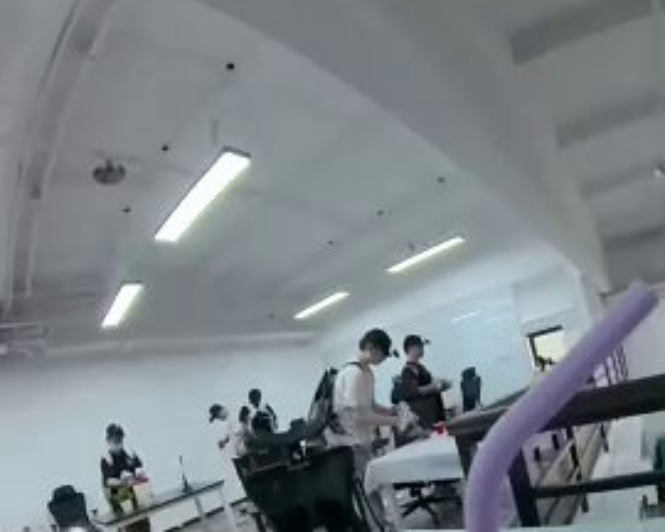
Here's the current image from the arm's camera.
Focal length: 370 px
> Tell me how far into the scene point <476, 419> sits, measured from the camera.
0.87 meters.
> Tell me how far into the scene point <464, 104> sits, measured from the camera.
1.53 meters.
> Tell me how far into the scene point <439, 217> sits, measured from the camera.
5.61 meters.
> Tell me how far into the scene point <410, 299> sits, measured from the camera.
5.96 meters.
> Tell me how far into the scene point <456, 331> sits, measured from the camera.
5.39 meters.
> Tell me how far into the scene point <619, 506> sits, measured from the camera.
1.51 meters.
